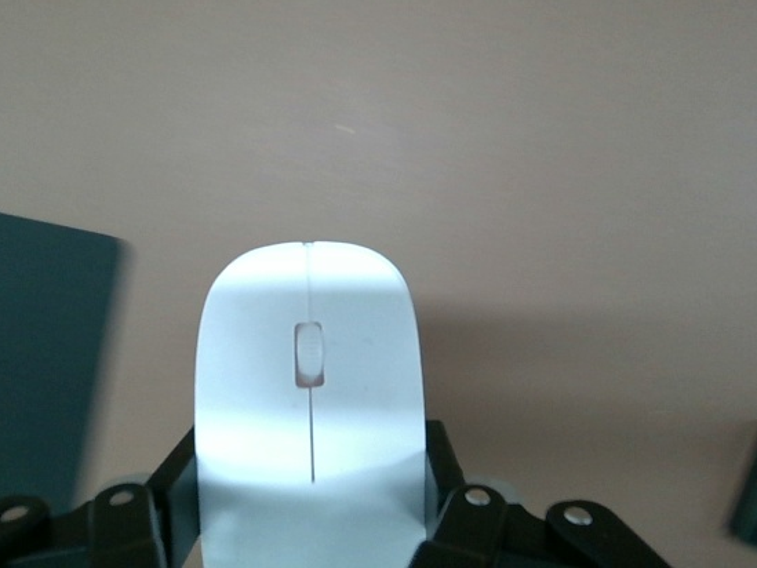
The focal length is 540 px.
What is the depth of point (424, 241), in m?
0.346
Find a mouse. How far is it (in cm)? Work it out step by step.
Pixel: (309, 388)
Edge pixels: (196, 404), (422, 404)
Size in pixels = 422 - 196 = 226 px
True size ≈ 5.7 cm
Depth = focal length · true size / size in pixels = 540 · 5.7 / 226 = 13.6 cm
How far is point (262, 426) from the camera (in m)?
0.131
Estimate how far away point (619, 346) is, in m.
0.343
